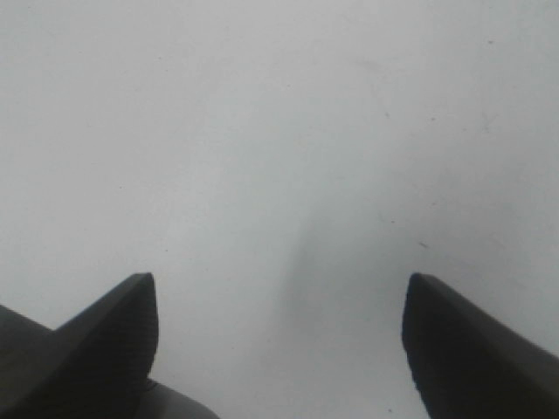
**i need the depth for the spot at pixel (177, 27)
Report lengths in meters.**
Depth: 0.286 meters.

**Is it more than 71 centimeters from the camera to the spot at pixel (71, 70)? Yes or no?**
No.

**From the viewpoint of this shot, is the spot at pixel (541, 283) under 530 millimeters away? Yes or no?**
Yes.

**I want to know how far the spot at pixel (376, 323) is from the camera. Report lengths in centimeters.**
Its depth is about 26.2 centimeters.

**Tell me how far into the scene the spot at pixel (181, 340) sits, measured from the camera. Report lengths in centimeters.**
Roughly 26.4 centimeters.

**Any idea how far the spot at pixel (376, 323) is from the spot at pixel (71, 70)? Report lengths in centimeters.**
About 25.0 centimeters apart.

